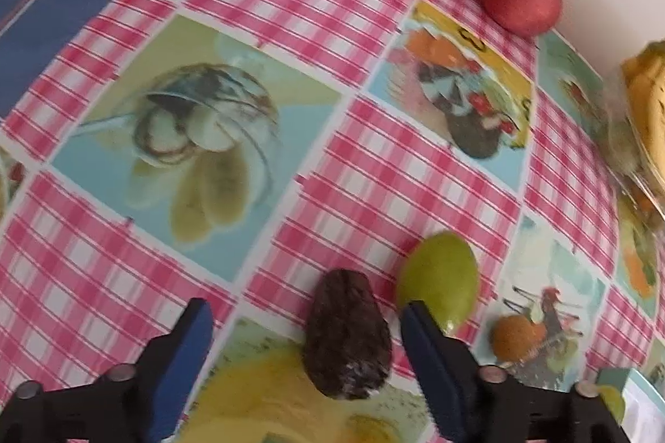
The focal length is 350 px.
Input: For a 60 mm opening, is the dark wrinkled date narrow enough?
Output: Yes
